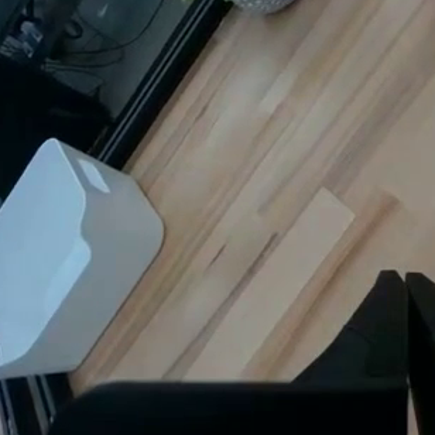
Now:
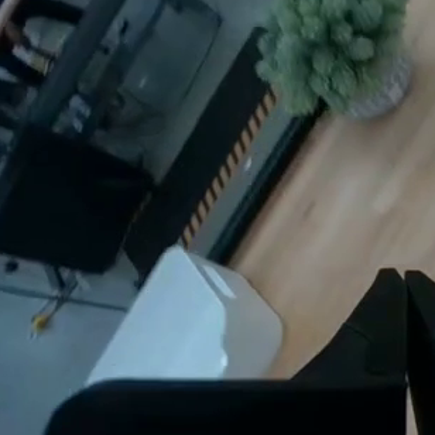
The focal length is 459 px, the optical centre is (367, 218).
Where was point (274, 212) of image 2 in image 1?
[171, 115]
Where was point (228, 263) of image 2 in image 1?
[122, 167]
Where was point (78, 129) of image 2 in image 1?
[28, 54]
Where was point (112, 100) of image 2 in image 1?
[66, 28]
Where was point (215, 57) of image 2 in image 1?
out of view
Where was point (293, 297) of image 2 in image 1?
[177, 200]
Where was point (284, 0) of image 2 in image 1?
out of view
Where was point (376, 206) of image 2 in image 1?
[264, 105]
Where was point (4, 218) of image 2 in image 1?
out of view
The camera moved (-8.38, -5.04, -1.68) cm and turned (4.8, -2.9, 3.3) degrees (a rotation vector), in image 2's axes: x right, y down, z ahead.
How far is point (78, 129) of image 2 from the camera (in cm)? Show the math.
Match in image 1: (28, 54)
Lens distortion: too large to triangulate
Estimated depth: about 273.4 cm
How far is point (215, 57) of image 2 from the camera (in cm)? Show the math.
Match in image 1: out of view, so can't triangulate
Estimated depth: about 259.3 cm
